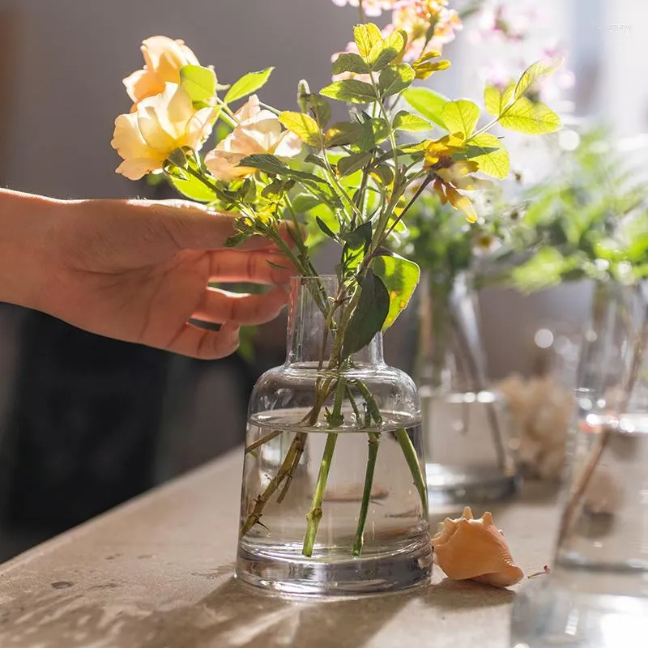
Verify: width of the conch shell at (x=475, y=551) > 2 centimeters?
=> yes
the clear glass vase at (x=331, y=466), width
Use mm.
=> approx. 85 millimeters
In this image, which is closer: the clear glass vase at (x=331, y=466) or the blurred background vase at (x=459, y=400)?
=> the clear glass vase
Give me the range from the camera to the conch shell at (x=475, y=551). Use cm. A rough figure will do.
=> approx. 69 centimeters
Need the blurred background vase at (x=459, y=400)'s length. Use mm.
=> approx. 159 millimeters
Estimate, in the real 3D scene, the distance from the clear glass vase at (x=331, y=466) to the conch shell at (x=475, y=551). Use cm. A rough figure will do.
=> approx. 9 centimeters
